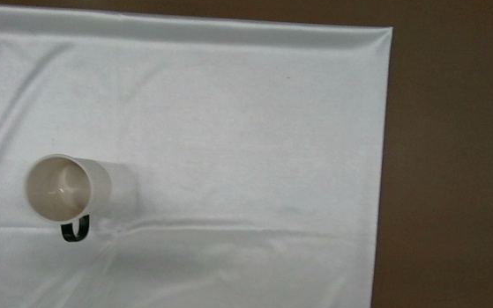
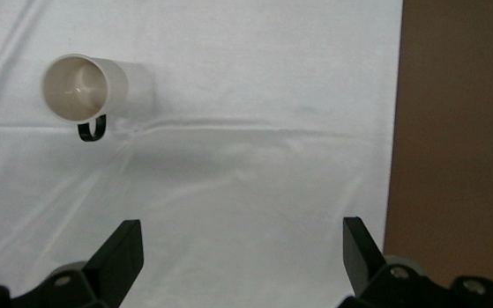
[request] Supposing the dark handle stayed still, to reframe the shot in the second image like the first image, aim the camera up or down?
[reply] up
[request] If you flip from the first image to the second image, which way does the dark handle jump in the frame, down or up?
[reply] up
